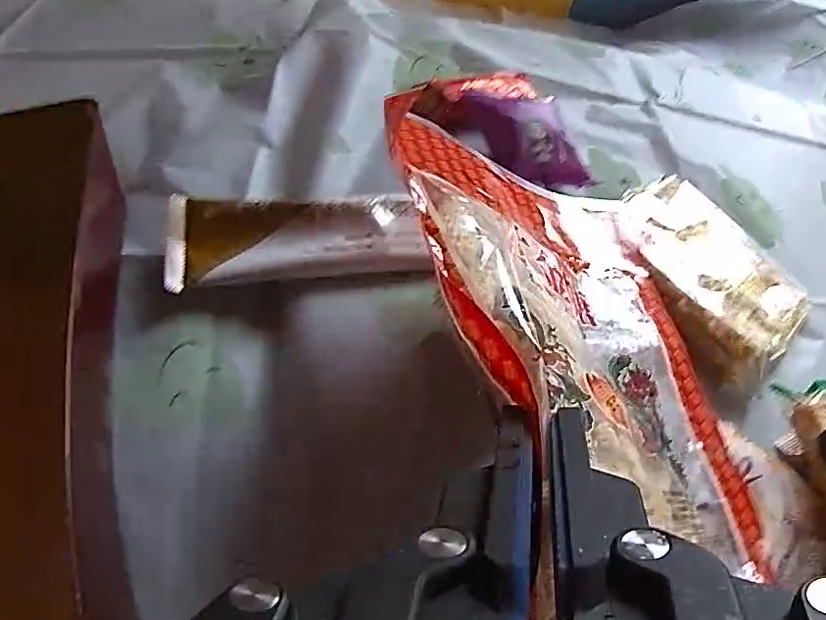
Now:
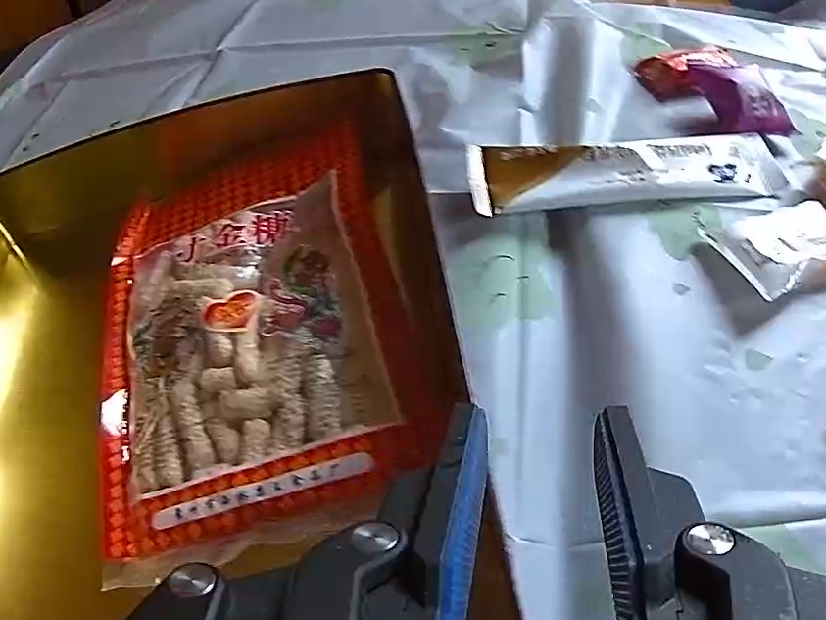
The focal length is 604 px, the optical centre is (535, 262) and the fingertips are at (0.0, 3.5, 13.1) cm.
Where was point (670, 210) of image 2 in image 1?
[409, 285]
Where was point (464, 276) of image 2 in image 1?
[144, 367]
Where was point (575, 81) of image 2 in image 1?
[326, 113]
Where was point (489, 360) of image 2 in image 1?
[160, 474]
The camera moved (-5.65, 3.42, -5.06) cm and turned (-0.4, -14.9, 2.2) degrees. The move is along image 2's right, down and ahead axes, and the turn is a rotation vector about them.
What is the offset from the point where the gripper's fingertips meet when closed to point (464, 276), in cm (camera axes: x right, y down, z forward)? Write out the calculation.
In image 1: (144, 367)
Lens distortion: too large to triangulate
Depth by eye ≈ 26.4 cm
Right of the camera = (x - centre x) * depth / focal length = (464 - 535) * 26.4 / 604 = -3.1 cm
Down from the camera = (y - centre y) * depth / focal length = (276 - 262) * 26.4 / 604 = 0.6 cm
From the fingertips = (right, down, depth) - fingertips = (-3.1, 0.6, 26.4) - (0.0, 3.5, 13.1) = (-3.1, -2.9, 13.3) cm
Between the fingers? no
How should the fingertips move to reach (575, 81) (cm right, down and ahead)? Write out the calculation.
In image 1: (326, 113)
Lens distortion: too large to triangulate
Depth by eye ≈ 35.5 cm
Right of the camera ≈ 2.5 cm
Down from the camera ≈ -10.9 cm
From the fingertips = (right, down, depth) - fingertips = (2.5, -10.9, 35.5) - (0.0, 3.5, 13.1) = (2.5, -14.4, 22.4) cm
Between the fingers? no
